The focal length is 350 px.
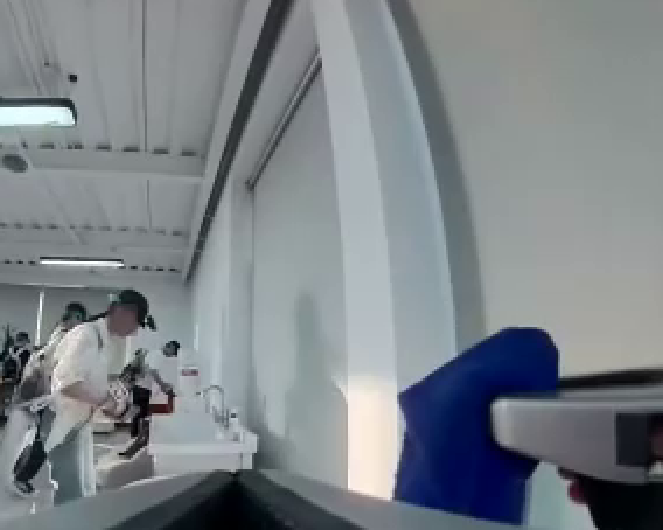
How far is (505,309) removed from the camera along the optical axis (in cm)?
72.4

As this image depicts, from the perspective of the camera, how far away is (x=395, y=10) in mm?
1139

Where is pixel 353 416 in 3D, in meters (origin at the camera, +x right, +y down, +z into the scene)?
(0.068, 0.384, 0.862)

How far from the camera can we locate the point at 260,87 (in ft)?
6.601

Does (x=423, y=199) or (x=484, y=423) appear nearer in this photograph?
(x=484, y=423)

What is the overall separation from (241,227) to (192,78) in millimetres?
1127

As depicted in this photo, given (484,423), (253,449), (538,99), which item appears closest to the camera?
(484,423)

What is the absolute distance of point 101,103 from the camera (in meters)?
2.060

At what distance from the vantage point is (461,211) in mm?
867

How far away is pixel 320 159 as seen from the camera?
5.419 feet

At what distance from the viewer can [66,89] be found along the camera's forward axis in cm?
183.1

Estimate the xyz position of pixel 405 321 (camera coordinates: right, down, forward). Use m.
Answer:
(0.165, 0.122, 0.792)

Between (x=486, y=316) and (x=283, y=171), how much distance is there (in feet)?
5.383

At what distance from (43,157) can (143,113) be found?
1026 mm

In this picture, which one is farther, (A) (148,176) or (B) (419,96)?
(A) (148,176)

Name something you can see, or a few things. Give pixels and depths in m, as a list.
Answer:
- cloth (472, 426): 0.163 m

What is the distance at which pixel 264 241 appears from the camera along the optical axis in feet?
7.721

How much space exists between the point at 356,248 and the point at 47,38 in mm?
2155
